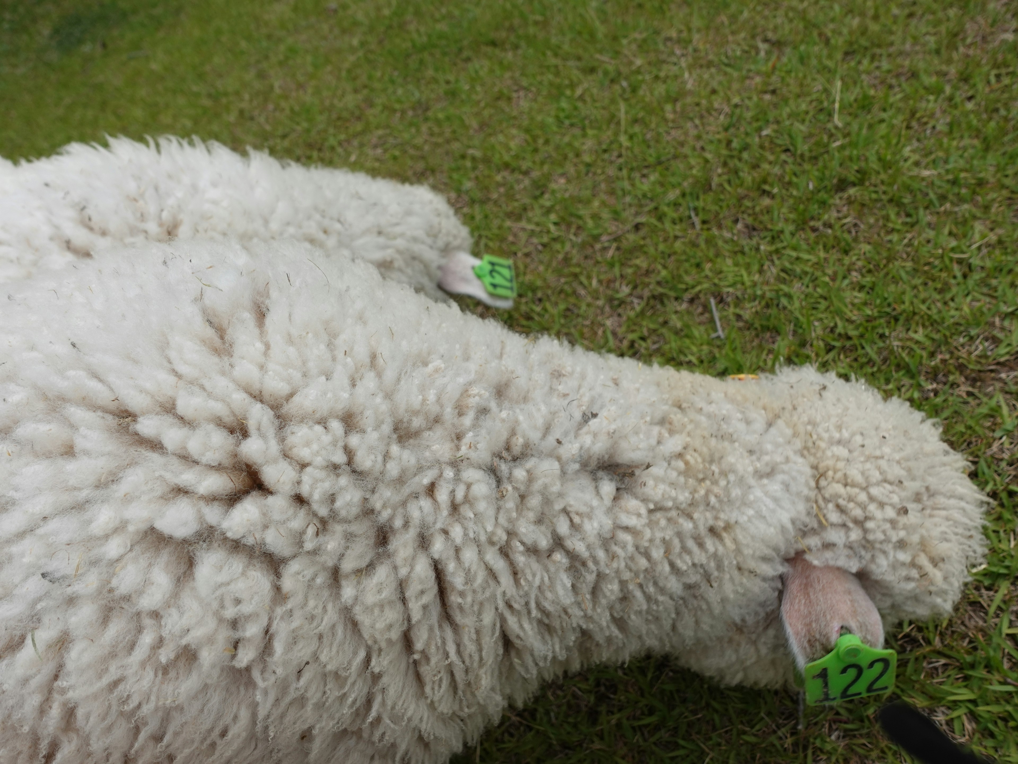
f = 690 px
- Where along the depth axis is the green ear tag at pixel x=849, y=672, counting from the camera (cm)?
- approx. 31.7 cm
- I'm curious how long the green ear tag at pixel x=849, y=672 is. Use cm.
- approx. 4.4 cm
